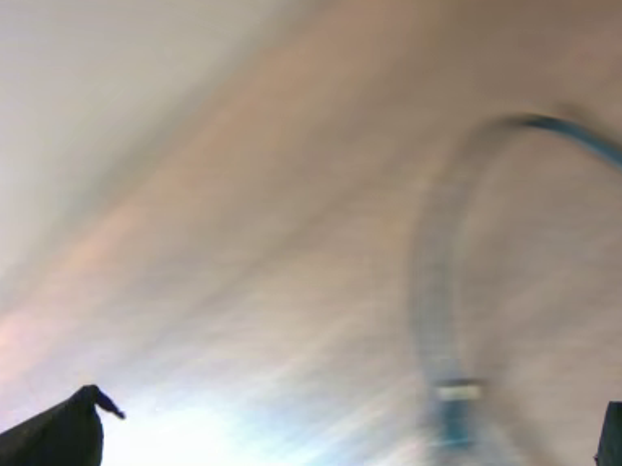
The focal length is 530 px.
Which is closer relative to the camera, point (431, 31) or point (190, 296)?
point (431, 31)

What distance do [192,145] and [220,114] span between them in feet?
0.096

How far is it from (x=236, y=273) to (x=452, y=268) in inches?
5.35

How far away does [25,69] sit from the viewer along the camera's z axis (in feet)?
0.962

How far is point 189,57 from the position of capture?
1.094ft

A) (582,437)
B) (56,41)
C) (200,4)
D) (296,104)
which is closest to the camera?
(582,437)

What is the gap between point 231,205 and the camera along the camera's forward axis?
347mm

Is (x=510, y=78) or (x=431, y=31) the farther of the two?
(x=431, y=31)

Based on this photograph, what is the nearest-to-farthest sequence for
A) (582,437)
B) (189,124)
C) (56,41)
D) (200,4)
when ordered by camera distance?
(582,437) < (56,41) < (200,4) < (189,124)

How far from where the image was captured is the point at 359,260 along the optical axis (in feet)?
0.963

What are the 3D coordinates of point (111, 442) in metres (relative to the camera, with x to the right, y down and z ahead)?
(-0.128, 0.135, 0.351)

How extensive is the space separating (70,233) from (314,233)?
200 millimetres

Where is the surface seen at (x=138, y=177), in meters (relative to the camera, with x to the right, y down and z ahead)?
(-0.122, -0.040, 0.391)

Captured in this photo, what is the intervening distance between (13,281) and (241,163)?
0.205 m

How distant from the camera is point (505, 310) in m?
0.249

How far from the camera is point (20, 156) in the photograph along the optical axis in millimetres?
334

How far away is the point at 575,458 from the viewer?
0.220 metres

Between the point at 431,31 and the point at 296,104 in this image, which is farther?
the point at 296,104

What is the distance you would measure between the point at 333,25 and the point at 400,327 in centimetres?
19.9

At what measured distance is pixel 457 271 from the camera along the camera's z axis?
0.265 meters

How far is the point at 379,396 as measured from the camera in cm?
27.0

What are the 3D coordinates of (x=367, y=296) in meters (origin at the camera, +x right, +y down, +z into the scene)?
(0.032, 0.035, 0.286)

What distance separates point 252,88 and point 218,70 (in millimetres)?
25
